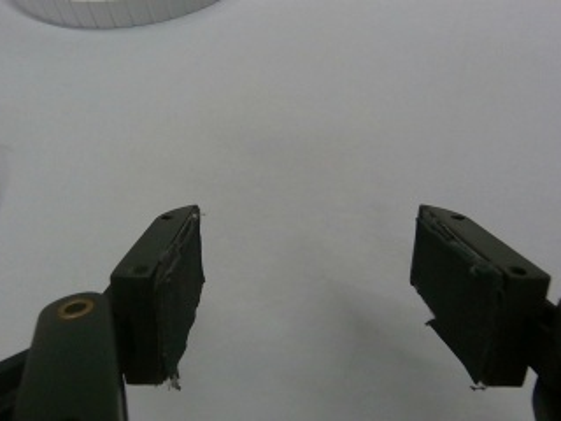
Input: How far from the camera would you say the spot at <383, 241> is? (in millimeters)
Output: 141 millimeters.
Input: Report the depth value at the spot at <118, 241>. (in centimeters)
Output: 14.1 centimeters.
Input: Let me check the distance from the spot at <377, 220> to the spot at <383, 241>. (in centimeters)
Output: 0.9 centimeters.
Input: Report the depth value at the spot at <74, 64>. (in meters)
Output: 0.194 meters.
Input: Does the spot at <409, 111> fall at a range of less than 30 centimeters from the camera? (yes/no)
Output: Yes.
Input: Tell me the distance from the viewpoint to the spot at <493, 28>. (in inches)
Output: 8.2 inches.
